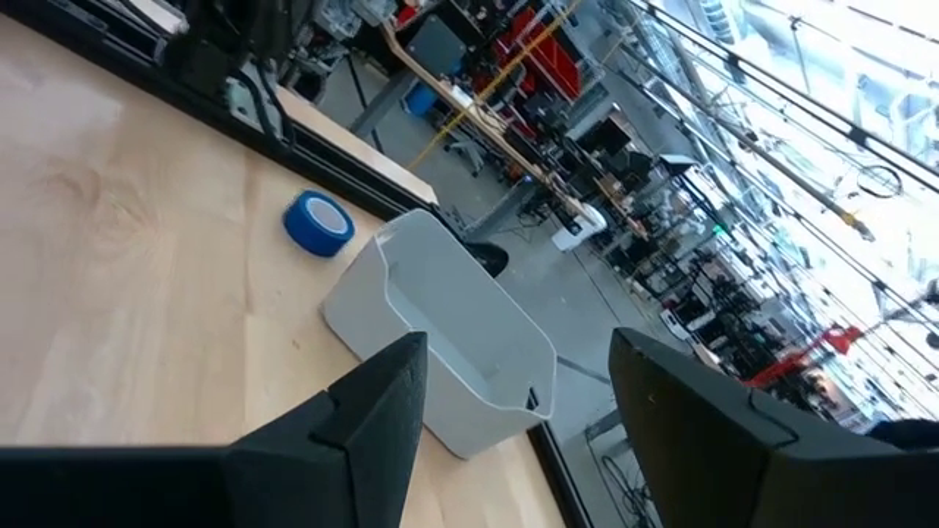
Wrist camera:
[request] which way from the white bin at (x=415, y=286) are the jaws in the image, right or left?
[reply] right
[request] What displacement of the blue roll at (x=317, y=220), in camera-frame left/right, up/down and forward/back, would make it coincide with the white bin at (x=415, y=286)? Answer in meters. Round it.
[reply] right: 0.08; down: 0.06; forward: 0.07
